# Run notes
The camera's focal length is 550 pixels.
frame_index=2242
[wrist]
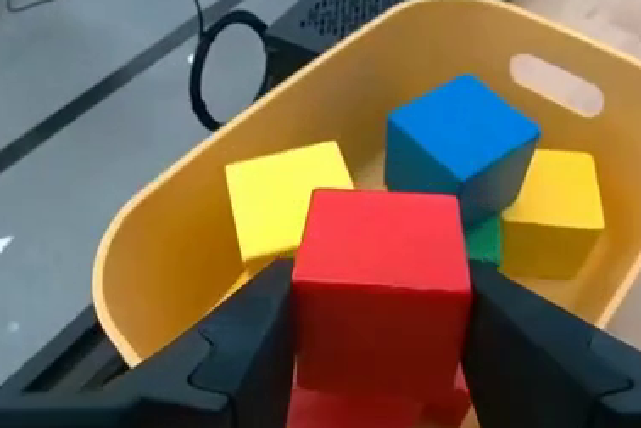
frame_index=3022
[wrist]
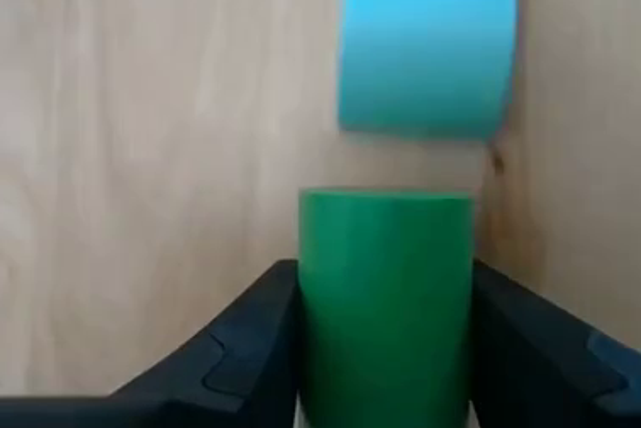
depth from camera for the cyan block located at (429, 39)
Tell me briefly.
Around 9.1 cm.
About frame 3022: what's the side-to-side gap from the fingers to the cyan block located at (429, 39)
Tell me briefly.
0.8 cm to the right, roughly.
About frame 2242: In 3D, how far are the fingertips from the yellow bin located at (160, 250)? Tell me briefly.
6.1 cm, roughly.
